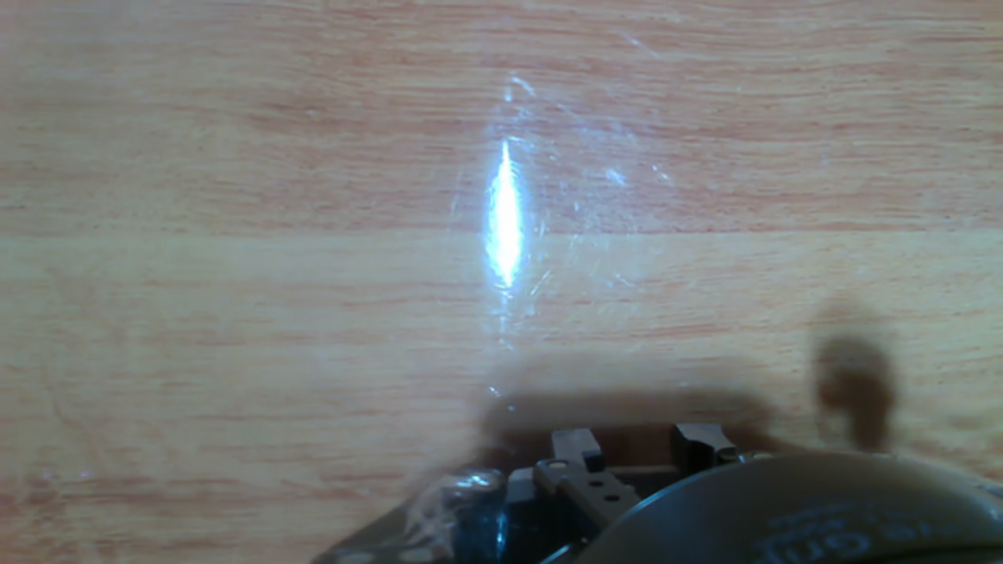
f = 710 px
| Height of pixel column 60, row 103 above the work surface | 0.0 cm |
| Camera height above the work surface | 24.3 cm |
